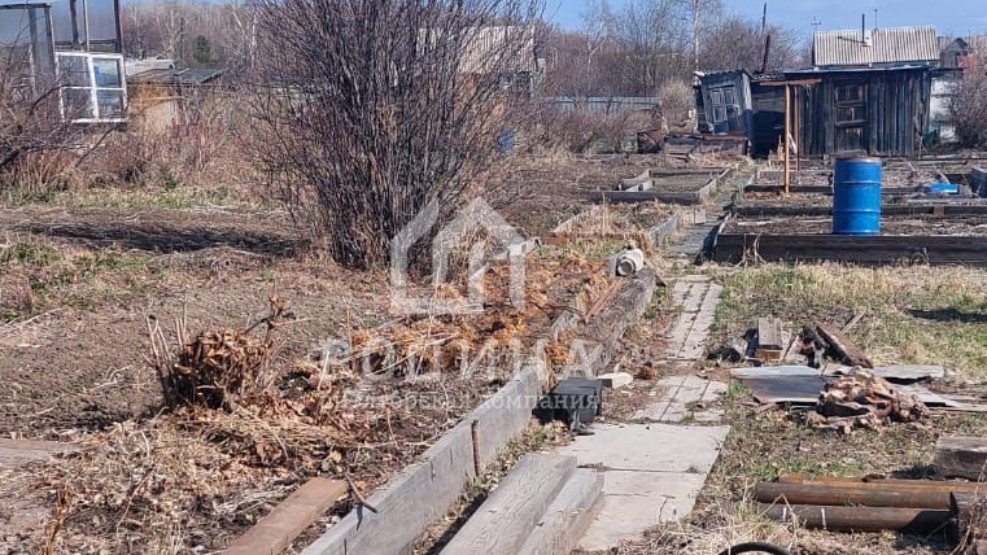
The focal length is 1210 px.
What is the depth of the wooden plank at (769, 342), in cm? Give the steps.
Endpoints: (770, 316), (768, 362)
Physical size ≈ 36.2 cm
Apparent size = √((770 - 768)² + (362 - 316)²) = 46 px
Distance from the camera = focal length · physical size / apparent size = 1210 · 36.2 / 46 = 952.2 cm
